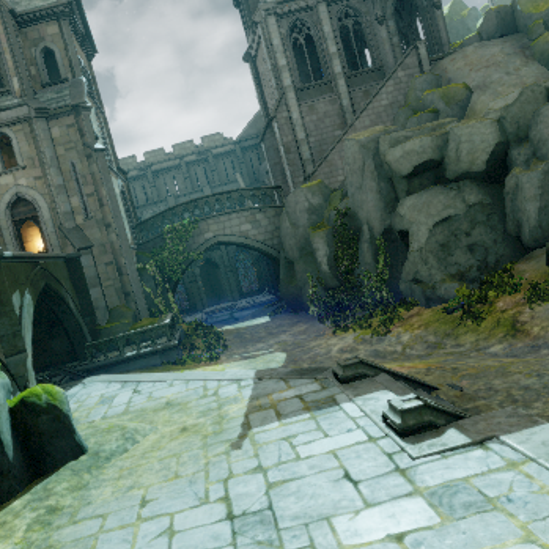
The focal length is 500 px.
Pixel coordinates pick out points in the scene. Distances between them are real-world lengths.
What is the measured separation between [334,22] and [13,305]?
92.0 feet

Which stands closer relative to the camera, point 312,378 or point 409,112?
point 312,378

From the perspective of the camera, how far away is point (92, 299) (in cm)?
2389

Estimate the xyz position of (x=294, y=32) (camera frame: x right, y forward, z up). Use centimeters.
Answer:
(114, 3282, 1561)

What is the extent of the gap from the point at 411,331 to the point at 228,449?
11.6 metres

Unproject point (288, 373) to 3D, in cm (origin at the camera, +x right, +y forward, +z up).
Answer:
(27, 1209, -235)

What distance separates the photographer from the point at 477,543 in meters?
4.95

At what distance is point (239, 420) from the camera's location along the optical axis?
9.71m

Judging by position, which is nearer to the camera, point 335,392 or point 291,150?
point 335,392

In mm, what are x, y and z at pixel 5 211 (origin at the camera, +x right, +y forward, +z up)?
(-13548, 23817, 3173)

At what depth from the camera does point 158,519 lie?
21.6 feet

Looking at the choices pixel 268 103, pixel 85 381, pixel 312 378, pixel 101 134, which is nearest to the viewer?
pixel 312 378

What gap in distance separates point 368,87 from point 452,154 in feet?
48.3

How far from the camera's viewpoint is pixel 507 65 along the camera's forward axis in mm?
27113

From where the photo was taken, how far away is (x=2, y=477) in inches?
314

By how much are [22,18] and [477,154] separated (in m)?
23.1

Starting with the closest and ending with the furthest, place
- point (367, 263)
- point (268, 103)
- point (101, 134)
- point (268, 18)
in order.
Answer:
point (367, 263), point (101, 134), point (268, 18), point (268, 103)

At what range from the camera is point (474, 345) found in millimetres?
16234

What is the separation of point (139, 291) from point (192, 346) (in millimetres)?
4225

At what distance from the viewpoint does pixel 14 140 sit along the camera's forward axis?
23.8 meters

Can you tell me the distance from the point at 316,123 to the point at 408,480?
29.1m

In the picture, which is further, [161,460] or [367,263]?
[367,263]

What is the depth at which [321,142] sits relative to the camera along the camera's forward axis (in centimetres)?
3284
